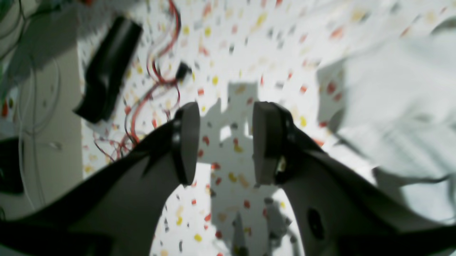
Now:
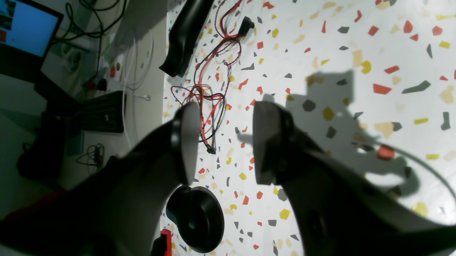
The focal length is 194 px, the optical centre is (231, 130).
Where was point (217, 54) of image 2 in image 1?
[151, 98]
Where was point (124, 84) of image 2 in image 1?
[20, 127]
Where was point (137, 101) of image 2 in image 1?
[40, 150]
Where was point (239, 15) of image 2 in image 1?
[174, 58]
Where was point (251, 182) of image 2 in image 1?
[208, 243]
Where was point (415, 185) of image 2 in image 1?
hidden
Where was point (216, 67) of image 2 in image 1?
[152, 112]
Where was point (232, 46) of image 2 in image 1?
[168, 90]
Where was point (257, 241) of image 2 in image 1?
out of view
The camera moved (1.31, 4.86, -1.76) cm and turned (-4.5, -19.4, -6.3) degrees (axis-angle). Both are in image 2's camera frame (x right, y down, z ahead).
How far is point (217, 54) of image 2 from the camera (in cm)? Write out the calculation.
In image 1: (151, 98)
Lens distortion: small
With the camera's turn undone = (151, 98) rotated by (4.5, 19.4, 6.3) degrees = (224, 80)
Shift in y = 80 - 54 = 26 px
Pixels from centre = 80 - 130 = -50 px
Depth = (focal length * move down - pixels from centre * move ahead) / shift = (194 * 4.86 - (-50) * (-1.76)) / 26 = (942.84 - 88) / 26 = 854.84 / 26 = 32.9 cm
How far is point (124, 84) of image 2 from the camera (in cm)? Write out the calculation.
In image 1: (20, 127)
Lens distortion: too large to triangulate
Depth by eye ~ 59.5 cm
